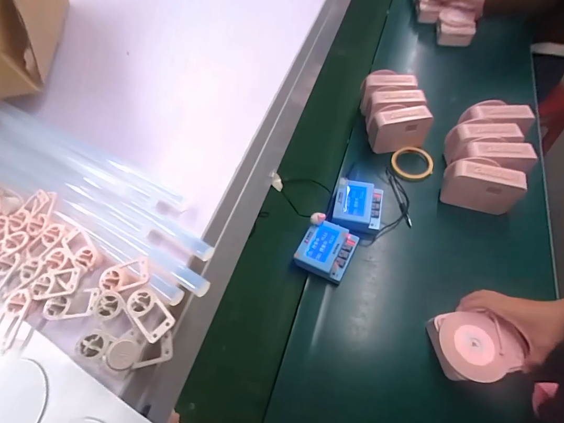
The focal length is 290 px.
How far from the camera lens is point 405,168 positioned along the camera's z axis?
730 millimetres

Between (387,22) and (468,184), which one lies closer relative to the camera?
(468,184)

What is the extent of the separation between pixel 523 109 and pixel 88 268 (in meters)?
0.825

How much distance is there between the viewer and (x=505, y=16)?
86.7 cm

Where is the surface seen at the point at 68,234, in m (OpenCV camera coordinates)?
(-0.104, 0.011, 0.143)

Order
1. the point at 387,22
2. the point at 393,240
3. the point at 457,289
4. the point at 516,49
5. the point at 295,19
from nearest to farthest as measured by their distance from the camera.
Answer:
the point at 295,19
the point at 457,289
the point at 393,240
the point at 516,49
the point at 387,22

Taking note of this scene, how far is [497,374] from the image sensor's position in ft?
1.436

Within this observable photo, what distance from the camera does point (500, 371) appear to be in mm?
439

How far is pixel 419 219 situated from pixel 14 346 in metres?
0.670

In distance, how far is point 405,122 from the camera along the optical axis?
2.146 feet

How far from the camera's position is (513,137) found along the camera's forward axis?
599 mm

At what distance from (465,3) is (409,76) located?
0.504 meters

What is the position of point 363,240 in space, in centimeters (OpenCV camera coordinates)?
(17.5, 6.2, 62.9)

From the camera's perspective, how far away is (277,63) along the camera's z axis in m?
0.442

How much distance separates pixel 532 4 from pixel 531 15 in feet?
0.120

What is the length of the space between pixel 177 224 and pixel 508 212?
27.27 inches

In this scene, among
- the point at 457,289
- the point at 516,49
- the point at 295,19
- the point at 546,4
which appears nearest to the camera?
the point at 295,19

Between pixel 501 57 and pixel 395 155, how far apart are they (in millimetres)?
622

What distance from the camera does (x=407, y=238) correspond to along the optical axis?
24.53 inches

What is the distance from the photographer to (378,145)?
0.701 meters

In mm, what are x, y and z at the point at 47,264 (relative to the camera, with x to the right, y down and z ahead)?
(-109, 25, 137)

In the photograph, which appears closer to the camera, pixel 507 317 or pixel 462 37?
pixel 507 317
